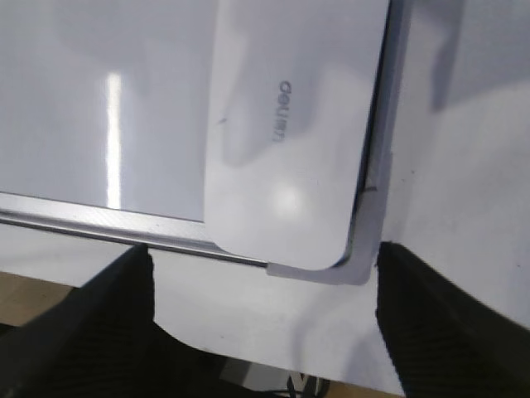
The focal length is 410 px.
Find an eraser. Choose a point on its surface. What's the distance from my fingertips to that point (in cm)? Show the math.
Where the fingertips would meet: pixel (263, 269), depth ≈ 12.1 cm
Eraser: pixel (290, 124), depth ≈ 15.7 cm
Ahead = object depth − fingertip depth = 15.7 − 12.1 = 3.6 cm
Right of the fingertips ≈ 1.0 cm
Down from the fingertips ≈ -4.8 cm
Straight-line distance = √(ahead² + right² + down²) = √(3.6² + 1.0² + (-4.8)²) = 6.1 cm
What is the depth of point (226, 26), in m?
0.159
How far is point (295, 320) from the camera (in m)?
0.225
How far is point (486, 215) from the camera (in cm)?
18.6
